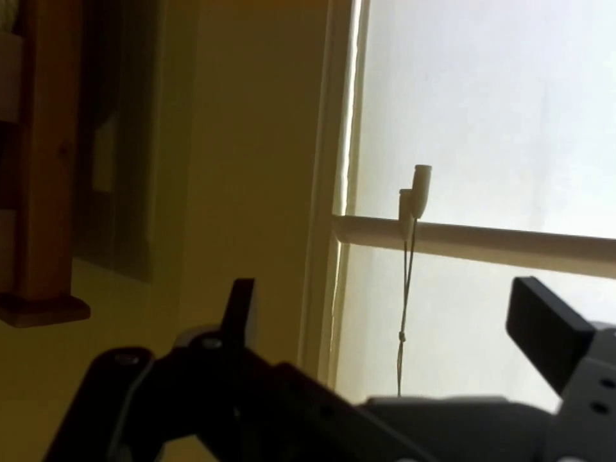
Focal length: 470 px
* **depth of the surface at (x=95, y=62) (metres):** 0.54
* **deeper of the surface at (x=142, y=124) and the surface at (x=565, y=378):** surface at (x=142, y=124)
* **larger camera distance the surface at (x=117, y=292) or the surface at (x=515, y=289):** surface at (x=117, y=292)
